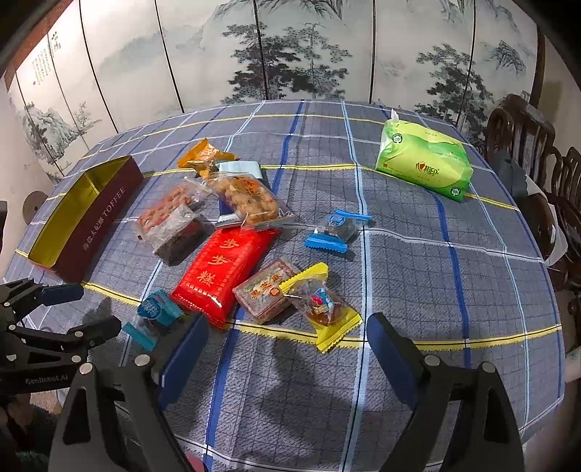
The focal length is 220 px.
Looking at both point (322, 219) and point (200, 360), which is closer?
point (200, 360)

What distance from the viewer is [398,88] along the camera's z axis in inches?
29.19

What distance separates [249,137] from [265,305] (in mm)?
304

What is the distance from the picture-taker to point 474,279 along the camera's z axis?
6.71 inches

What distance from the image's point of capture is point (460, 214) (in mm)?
220

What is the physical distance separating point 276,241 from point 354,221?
83 millimetres

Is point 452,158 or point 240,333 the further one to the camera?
point 452,158

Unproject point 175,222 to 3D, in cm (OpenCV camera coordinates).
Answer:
(-11.5, -3.0, 20.9)

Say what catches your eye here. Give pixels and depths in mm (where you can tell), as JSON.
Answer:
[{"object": "yellow-edged sweet", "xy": [323, 308], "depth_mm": 148}, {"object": "green tissue pack", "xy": [425, 163], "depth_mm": 225}, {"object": "small clear red-printed box", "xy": [267, 296]}, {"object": "wooden chairs", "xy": [523, 138]}]

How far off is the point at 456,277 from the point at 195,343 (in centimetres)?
22.9

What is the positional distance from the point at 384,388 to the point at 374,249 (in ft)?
0.410

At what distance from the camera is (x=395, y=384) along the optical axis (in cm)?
7.1

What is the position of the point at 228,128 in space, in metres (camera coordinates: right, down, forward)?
(-0.119, -0.254, 0.402)

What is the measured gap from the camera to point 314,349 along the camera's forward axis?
0.155 m

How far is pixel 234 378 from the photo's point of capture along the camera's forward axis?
0.471 feet

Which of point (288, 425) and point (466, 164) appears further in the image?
point (466, 164)

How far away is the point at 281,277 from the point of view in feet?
0.556

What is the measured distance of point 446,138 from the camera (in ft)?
0.713
